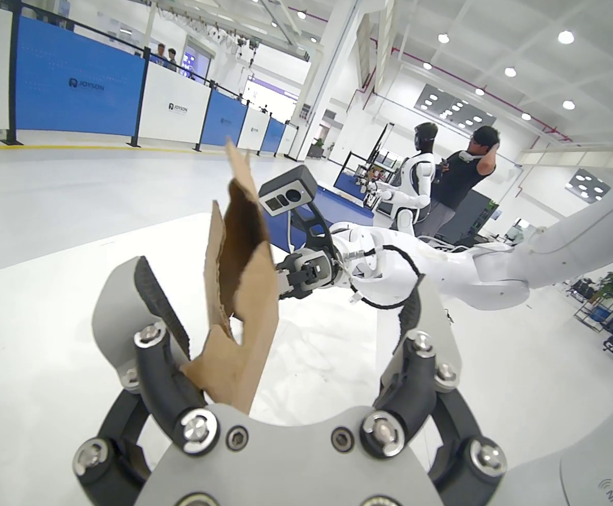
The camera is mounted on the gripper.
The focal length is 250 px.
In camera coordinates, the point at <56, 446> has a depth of 18.6 centimetres.
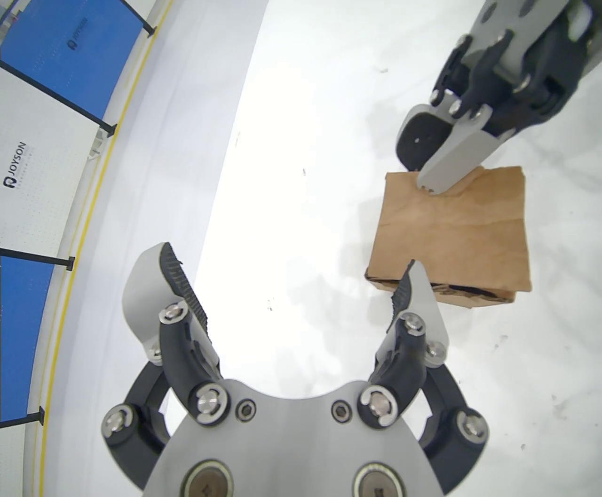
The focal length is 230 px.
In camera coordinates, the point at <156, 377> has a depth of 8.0 centimetres.
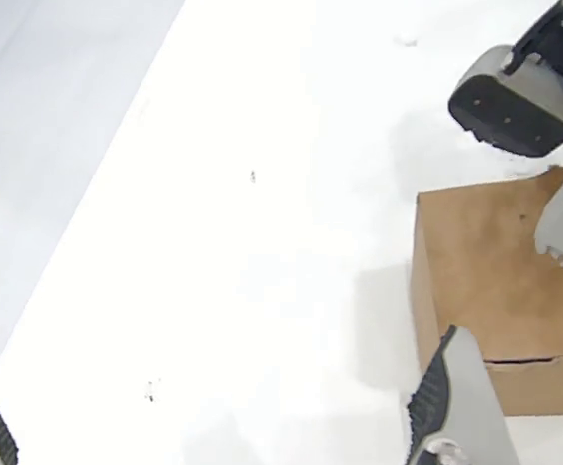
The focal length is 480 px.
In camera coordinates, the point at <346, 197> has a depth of 33.9 centimetres.
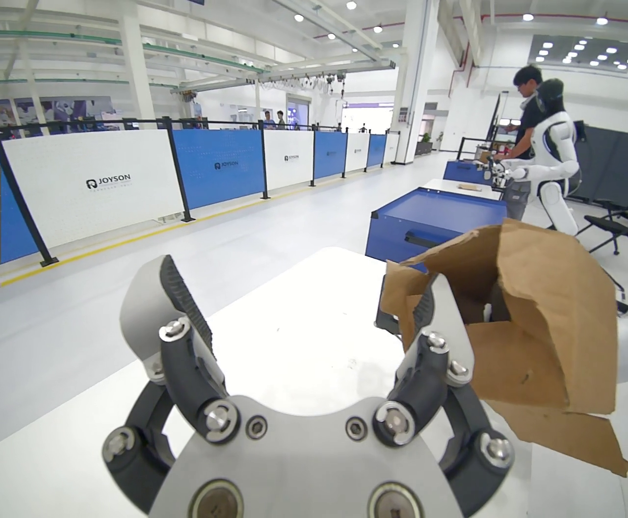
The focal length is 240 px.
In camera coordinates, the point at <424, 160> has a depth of 636.4 centimetres.
